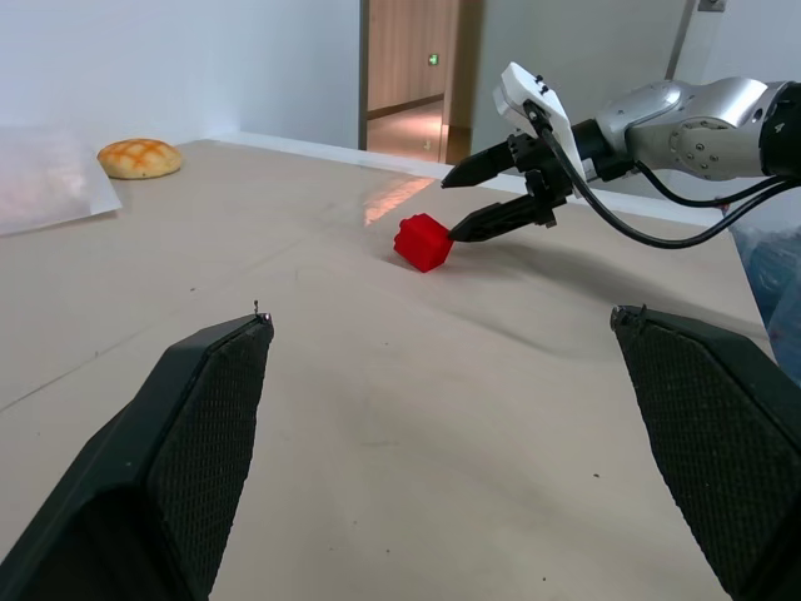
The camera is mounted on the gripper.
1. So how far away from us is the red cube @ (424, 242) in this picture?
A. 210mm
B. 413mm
B
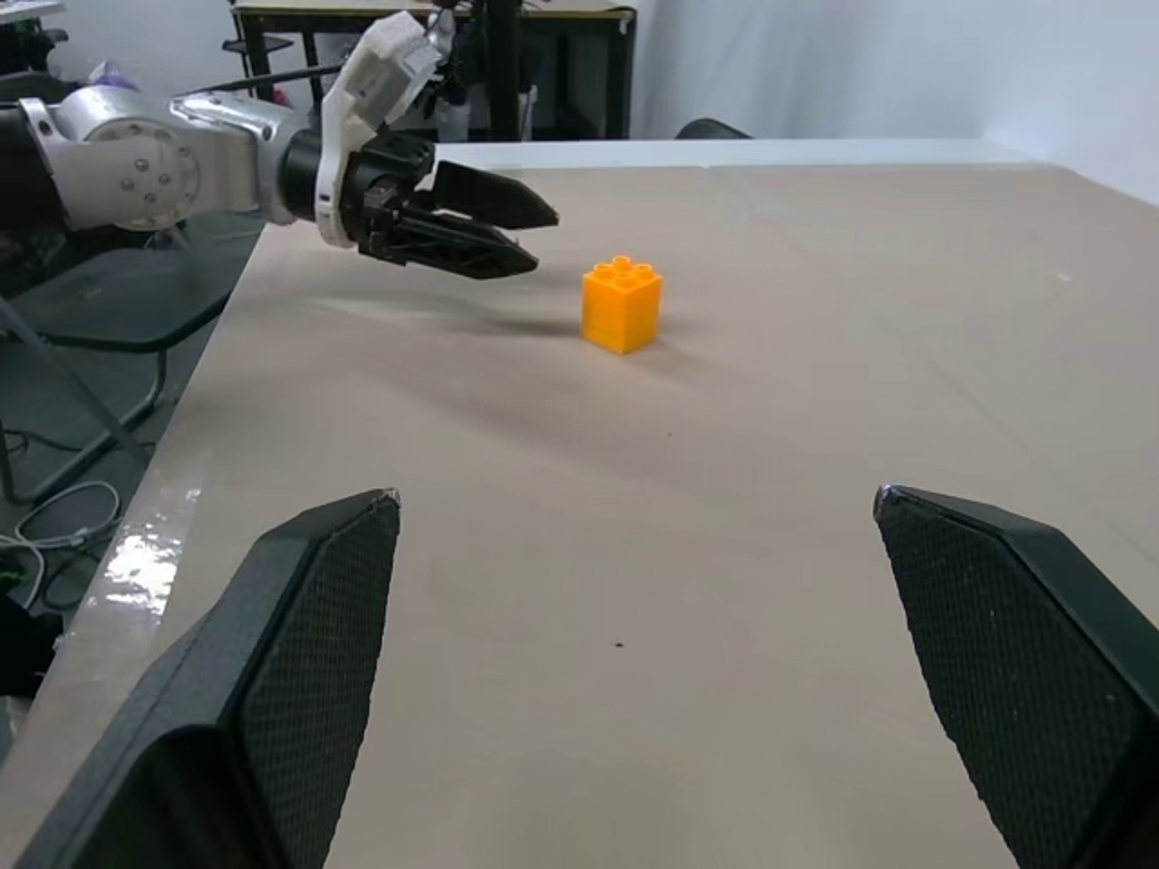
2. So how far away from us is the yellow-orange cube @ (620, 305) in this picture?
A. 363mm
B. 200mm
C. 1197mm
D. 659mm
A
